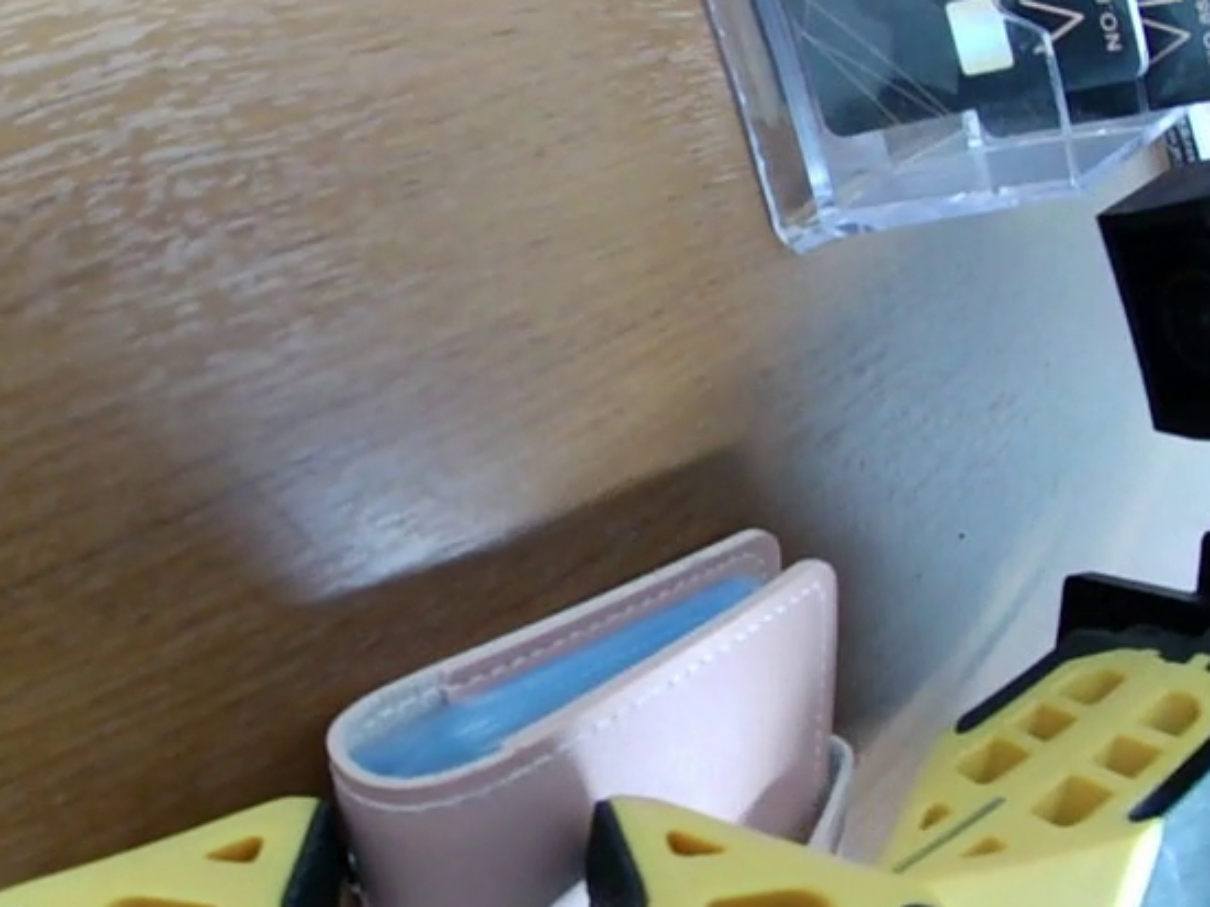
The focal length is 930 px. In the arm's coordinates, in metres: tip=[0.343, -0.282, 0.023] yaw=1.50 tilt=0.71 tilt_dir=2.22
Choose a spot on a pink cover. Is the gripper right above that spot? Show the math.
Pink cover: at (716, 728)
Going straight down, the gripper lands at: (505, 819)
Error right in the image: about 0.027 m
Error up in the image: about 0.006 m
Image right, in the arm's axes = (cos(yaw), sin(yaw)) = (cos(1.50), sin(1.50)) = (0.071, 0.997)
Image up, in the arm's axes = (-sin(yaw), cos(yaw)) = (-0.997, 0.071)
Move = error right * image right + error up * image up = 0.027 * (0.071, 0.997) + 0.006 * (-0.997, 0.071) = (-0.004, 0.027) m
Target = tip + move = (0.343, -0.282) + (-0.004, 0.027) = (0.339, -0.255) m
Distance to move = sqrt((-0.004)^2 + 0.027^2) = 0.027 m
Lined up (within 0.02 m)? 0.027 >= 0.02, so no
